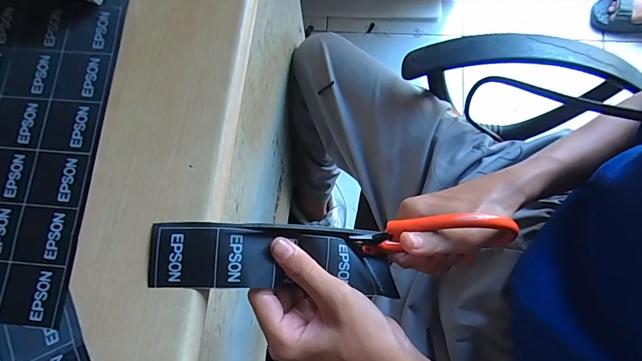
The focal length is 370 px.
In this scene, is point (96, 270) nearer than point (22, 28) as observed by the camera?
Yes

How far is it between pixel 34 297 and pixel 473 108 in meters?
1.065

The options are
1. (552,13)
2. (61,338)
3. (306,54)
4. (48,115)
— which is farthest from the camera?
(552,13)

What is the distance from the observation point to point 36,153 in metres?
0.274

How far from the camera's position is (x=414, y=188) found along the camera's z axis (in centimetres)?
50.5

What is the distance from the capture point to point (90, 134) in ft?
0.905

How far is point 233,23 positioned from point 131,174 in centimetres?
13.8

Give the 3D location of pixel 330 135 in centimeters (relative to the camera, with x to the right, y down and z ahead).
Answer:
(1.6, -7.1, 59.5)

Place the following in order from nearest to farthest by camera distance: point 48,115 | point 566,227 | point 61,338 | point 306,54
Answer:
1. point 61,338
2. point 48,115
3. point 566,227
4. point 306,54

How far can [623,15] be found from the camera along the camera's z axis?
102.5 centimetres

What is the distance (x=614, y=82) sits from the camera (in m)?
0.448

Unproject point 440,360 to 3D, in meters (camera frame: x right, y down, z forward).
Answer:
(0.135, 0.204, 0.423)

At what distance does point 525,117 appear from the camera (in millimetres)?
1049

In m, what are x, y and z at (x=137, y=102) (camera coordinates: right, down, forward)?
(-0.137, -0.059, 0.280)

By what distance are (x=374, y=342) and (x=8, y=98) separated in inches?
12.71

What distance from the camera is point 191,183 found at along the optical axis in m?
0.264

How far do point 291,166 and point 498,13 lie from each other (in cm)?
86.2

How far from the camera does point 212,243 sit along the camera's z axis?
257 mm

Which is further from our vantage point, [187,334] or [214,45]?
[214,45]

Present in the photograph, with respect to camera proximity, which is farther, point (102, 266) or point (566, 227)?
point (566, 227)

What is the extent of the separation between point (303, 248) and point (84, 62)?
0.726 ft

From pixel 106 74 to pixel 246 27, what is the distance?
0.370ft

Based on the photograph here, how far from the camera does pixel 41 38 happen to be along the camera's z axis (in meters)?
0.295
